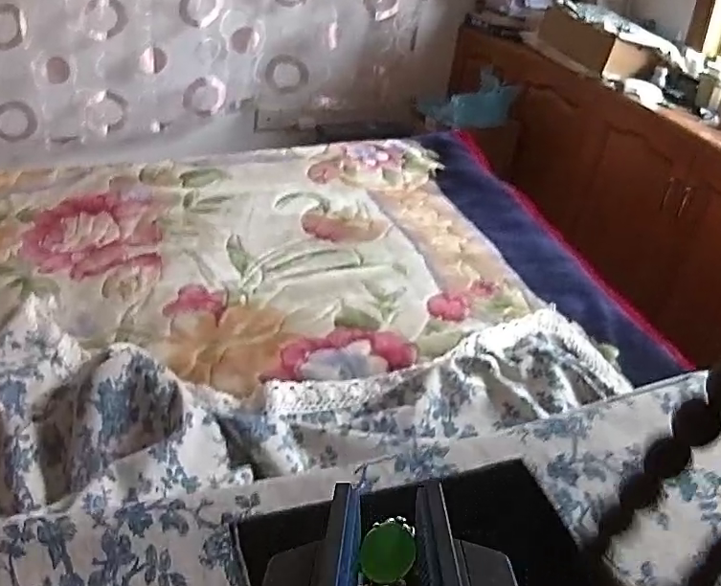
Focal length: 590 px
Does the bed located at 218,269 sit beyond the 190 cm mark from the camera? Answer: No
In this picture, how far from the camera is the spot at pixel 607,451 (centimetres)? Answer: Estimated at 32.3 cm.
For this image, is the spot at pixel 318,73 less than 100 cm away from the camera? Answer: No
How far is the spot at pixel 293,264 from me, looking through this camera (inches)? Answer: Maybe 38.2 in.
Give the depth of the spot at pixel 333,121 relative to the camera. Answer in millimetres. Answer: 2091 mm.
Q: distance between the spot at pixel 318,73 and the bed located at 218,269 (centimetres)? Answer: Best guess: 128.0 cm.
